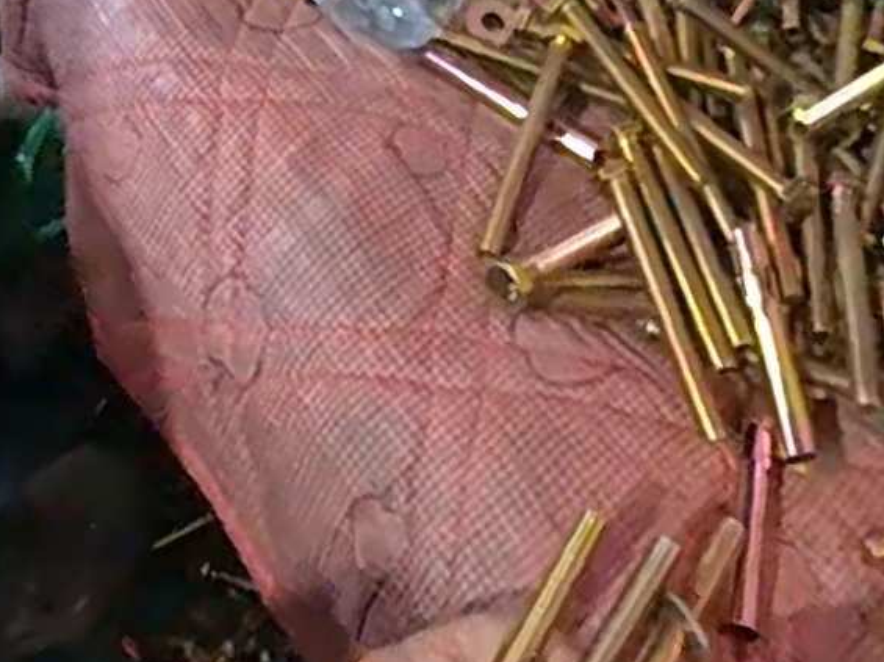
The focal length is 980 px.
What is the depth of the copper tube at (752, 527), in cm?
29.8
